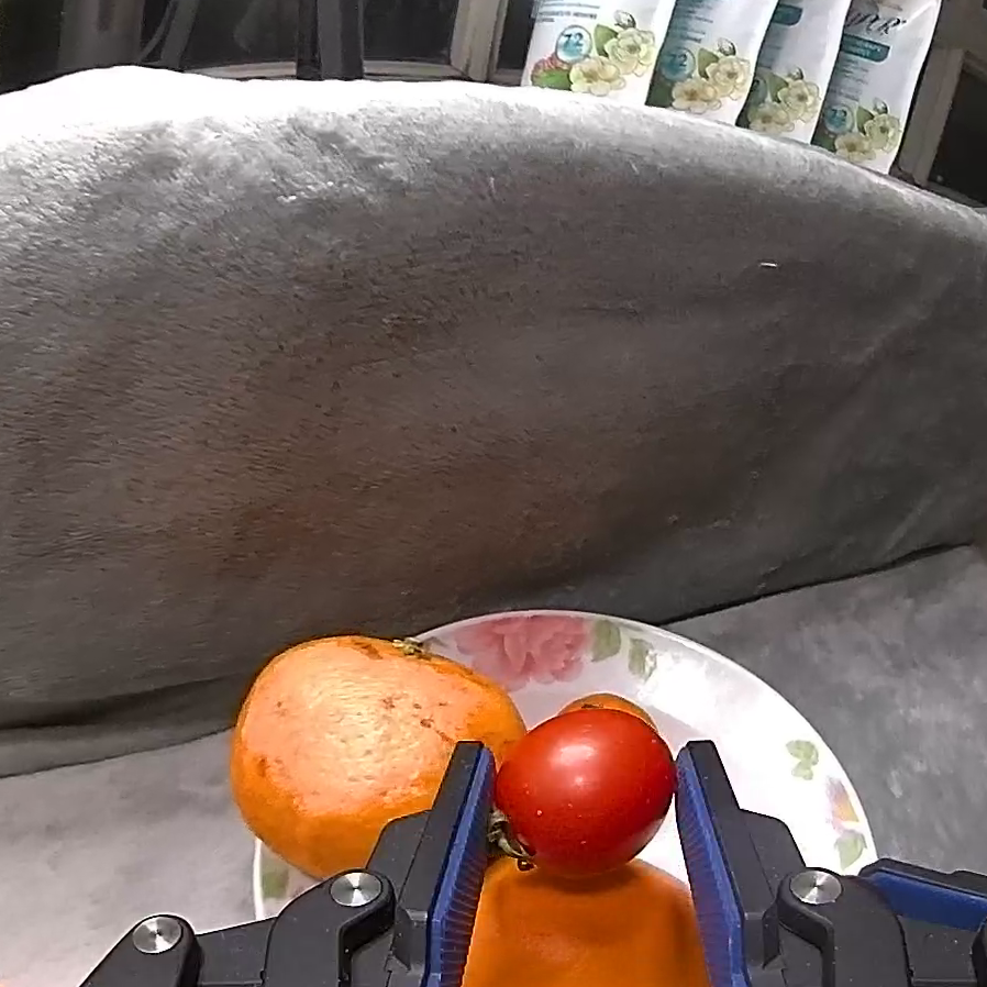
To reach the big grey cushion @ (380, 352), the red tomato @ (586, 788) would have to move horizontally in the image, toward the left.
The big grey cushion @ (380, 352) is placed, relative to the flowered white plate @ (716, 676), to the left in this shot.
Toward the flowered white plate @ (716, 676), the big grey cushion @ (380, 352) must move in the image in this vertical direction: down.
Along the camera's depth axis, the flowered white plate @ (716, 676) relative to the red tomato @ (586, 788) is farther.
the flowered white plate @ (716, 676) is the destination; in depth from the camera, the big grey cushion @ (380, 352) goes farther
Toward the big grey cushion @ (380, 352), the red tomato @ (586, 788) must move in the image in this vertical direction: up.
